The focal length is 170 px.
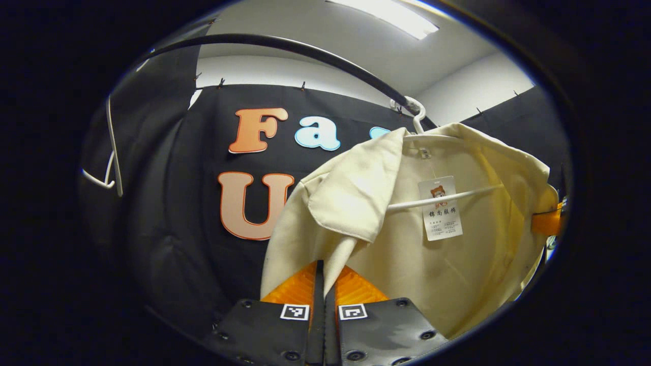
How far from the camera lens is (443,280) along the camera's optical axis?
151mm

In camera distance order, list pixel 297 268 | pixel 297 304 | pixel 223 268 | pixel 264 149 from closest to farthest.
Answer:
pixel 297 304 < pixel 297 268 < pixel 223 268 < pixel 264 149

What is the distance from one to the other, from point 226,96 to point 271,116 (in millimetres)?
377

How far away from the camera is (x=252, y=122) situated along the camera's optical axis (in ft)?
2.289

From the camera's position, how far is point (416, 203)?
179 millimetres

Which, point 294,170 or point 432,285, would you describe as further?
point 294,170

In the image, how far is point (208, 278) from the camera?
450 millimetres

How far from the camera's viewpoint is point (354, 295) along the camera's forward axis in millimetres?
82

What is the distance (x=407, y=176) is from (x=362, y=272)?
0.156m

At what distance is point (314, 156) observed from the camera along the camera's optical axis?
73.6 centimetres

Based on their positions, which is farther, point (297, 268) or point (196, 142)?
point (196, 142)

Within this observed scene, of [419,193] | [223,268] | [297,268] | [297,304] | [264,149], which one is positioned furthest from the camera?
[264,149]

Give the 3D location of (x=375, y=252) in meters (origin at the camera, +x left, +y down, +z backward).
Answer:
(-0.063, 0.096, -0.181)

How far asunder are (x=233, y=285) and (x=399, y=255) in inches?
26.96

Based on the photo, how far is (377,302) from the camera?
66mm

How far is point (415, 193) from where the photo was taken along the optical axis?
0.196 metres

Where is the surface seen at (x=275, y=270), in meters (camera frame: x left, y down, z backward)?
(0.049, 0.096, -0.137)

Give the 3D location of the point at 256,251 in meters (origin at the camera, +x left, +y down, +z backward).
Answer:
(0.267, 0.293, -0.551)

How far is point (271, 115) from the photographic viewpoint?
2.443 ft

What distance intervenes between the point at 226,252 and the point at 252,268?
126mm

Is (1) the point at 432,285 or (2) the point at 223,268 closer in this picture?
(1) the point at 432,285

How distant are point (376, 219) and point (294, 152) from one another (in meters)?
0.645

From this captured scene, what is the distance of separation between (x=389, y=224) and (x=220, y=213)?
0.621 m
